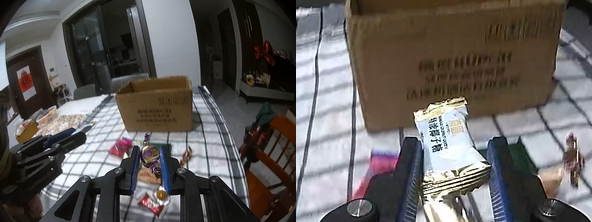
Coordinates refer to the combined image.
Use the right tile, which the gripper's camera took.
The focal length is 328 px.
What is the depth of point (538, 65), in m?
0.376
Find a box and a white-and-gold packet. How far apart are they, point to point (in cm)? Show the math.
Box: pixel (453, 43), depth ≈ 33.1 cm
White-and-gold packet: pixel (451, 148), depth ≈ 12.5 cm
Gap across the image ≈ 5.4 cm
Depth gap = 33.1 - 12.5 = 20.6 cm
Straight-line distance = √(gap across the image² + depth gap²) = √(5.4² + 20.6²) = 21.3 cm
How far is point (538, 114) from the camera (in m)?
0.407
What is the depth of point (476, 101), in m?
0.383
